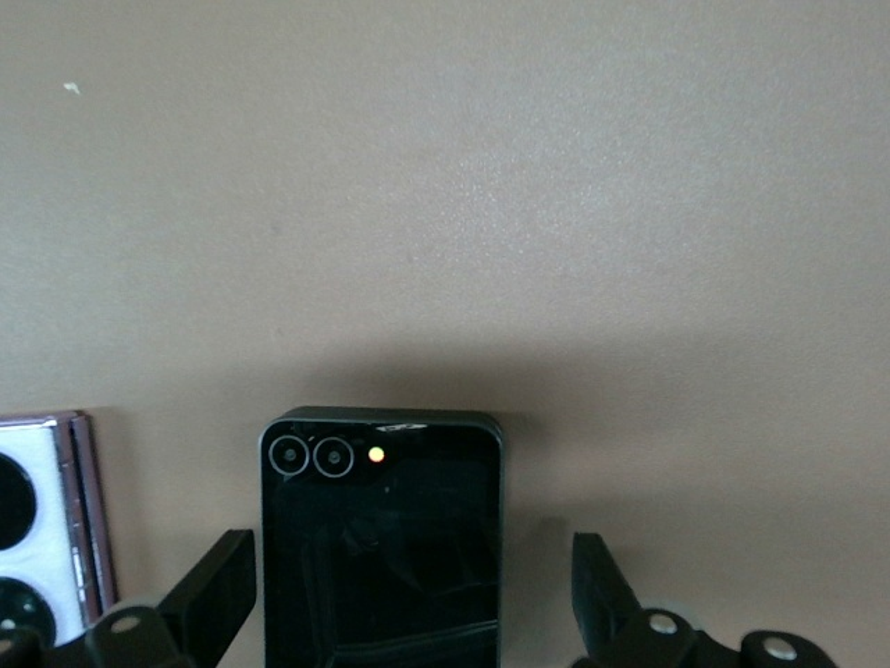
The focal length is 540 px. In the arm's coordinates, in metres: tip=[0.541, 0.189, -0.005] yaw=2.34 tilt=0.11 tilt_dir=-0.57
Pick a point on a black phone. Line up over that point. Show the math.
Black phone: at (384, 500)
Where the gripper would land: (415, 544)
Gap right in the picture ≈ -0.007 m
Gap up in the picture ≈ 0.017 m
Picture right, in the arm's axes = (cos(yaw), sin(yaw)) = (cos(2.34), sin(2.34)) = (-0.696, 0.718)
Picture up, in the arm's axes = (-sin(yaw), cos(yaw)) = (-0.718, -0.696)
Move = gap right · picture right + gap up · picture up = -0.007 · (-0.696, 0.718) + 0.017 · (-0.718, -0.696) = (-0.007, -0.017) m
Goal = tip + move = (0.541, 0.189) + (-0.007, -0.017) = (0.534, 0.172) m
Distance to move = √((-0.007)² + (-0.017)²) = 0.018 m
Lined up before moving (within 0.02 m)? 0.018 < 0.02, so yes
